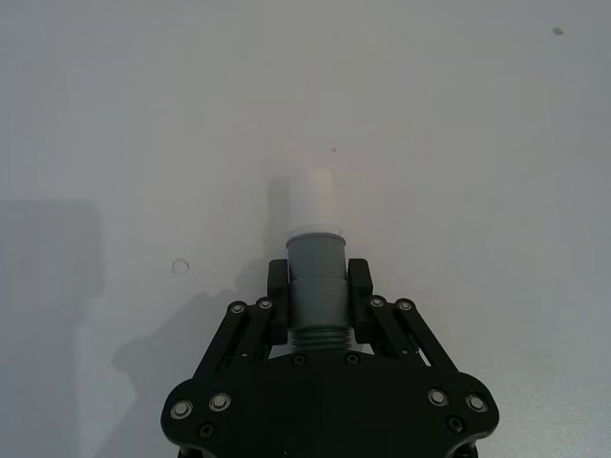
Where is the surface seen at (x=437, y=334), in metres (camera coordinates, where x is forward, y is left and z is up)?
(0.161, -0.057, -0.045)

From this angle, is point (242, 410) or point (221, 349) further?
point (221, 349)

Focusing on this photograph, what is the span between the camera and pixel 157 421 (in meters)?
0.146

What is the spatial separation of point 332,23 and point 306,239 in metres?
0.133

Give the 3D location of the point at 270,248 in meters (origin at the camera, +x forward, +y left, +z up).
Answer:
(0.173, 0.016, -0.009)

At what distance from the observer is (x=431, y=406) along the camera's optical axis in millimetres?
96

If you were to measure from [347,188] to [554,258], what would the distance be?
10.2 centimetres

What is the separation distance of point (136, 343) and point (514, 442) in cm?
15.9

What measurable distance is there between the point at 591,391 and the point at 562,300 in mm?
39

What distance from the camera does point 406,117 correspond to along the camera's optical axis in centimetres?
19.3

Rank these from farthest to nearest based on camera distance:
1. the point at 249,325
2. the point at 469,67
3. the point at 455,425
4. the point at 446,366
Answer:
the point at 469,67
the point at 249,325
the point at 446,366
the point at 455,425

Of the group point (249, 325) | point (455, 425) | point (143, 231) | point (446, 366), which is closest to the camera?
point (455, 425)

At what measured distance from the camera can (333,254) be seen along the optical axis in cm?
15.8

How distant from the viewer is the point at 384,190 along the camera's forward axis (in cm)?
18.0

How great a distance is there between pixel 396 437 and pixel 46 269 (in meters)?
0.158

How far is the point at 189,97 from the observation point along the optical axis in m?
0.194

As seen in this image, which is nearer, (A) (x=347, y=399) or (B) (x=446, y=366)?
(A) (x=347, y=399)

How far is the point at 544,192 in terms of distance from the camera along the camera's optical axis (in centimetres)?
18.3

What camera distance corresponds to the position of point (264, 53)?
20.4cm

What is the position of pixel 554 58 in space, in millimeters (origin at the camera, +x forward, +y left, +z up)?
(211, -141, 97)

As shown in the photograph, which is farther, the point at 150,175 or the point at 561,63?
the point at 561,63

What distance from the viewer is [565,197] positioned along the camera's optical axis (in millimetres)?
182

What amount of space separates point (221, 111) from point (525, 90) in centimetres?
16.3
